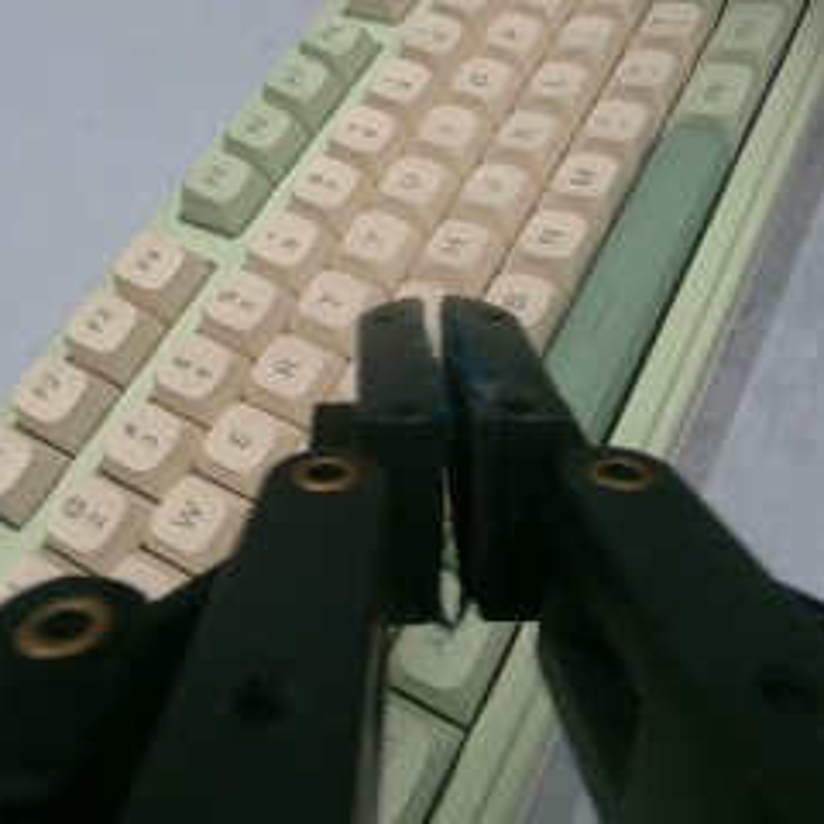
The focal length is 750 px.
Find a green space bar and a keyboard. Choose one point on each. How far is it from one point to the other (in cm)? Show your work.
Green space bar: at (612, 324), depth ≈ 15.1 cm
Keyboard: at (516, 152), depth ≈ 17.9 cm
Difference in the image plane ≈ 4.7 cm
Depth difference = 17.9 - 15.1 = 2.8 cm
Straight-line distance = sqrt(difference in the image plane^2 + depth difference^2) = sqrt(4.7^2 + 2.8^2) = 5.5 cm
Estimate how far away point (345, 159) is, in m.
0.188
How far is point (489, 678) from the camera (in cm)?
12.9
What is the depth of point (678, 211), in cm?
16.2
